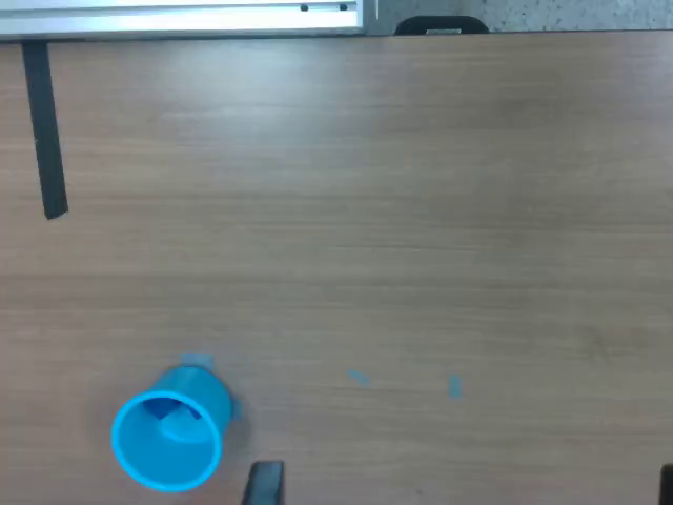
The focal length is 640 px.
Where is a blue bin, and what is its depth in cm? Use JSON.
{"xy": [168, 438], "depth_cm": 64.6}
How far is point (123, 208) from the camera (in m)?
0.598
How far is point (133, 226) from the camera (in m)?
0.602
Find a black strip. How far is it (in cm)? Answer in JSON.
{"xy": [45, 132], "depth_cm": 58.7}
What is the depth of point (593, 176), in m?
0.557
